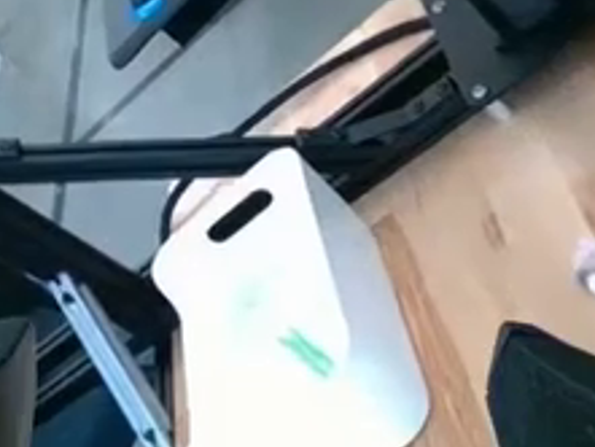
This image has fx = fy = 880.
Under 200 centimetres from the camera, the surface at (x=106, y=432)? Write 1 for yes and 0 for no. 1
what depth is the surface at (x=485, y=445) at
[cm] 45.4 centimetres.
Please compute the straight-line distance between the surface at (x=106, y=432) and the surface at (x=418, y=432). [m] My estimate is 0.909 metres.
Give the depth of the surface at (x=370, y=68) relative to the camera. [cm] About 68.7 centimetres.
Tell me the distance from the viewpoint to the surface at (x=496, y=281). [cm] I'd say 50.3 centimetres.
